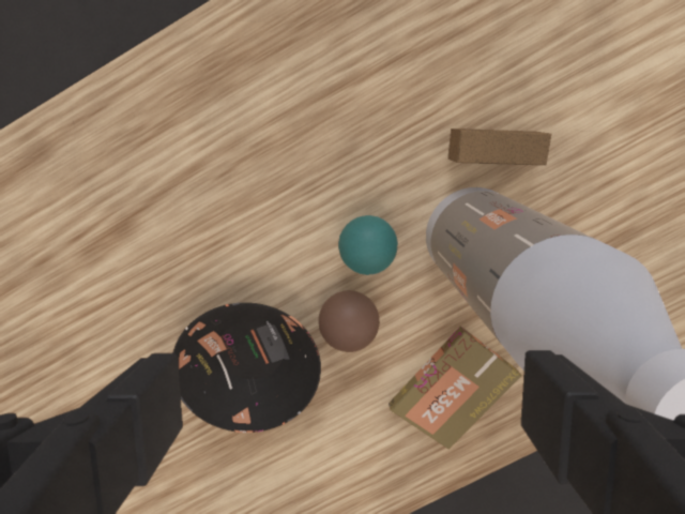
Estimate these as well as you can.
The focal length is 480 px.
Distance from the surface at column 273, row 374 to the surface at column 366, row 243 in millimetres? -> 132 mm
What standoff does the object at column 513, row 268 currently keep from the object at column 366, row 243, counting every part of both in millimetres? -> 24 mm
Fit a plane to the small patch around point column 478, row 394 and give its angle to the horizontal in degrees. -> 0 degrees
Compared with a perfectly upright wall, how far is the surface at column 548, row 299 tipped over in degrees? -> 26 degrees
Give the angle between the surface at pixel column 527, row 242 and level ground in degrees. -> 90 degrees
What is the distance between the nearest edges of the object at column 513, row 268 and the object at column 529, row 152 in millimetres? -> 19 mm
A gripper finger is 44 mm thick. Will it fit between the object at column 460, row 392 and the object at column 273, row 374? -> yes
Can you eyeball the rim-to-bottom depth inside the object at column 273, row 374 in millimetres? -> 28 mm
